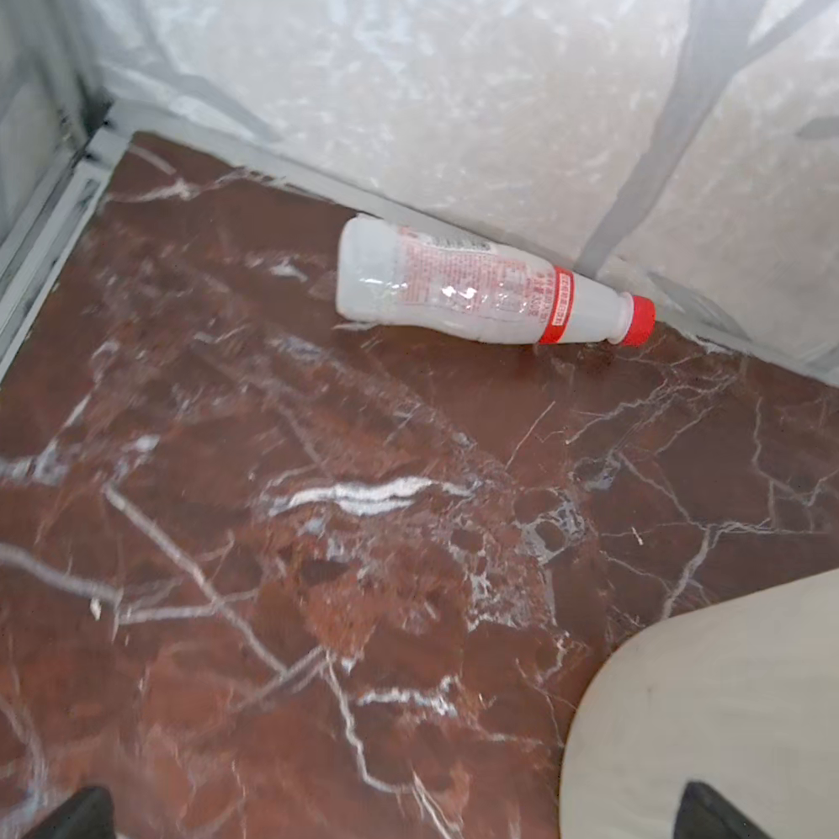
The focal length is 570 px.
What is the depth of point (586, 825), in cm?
27.6
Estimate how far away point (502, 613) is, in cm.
33.5
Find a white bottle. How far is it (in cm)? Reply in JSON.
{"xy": [461, 288], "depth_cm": 32.6}
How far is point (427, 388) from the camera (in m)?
0.368
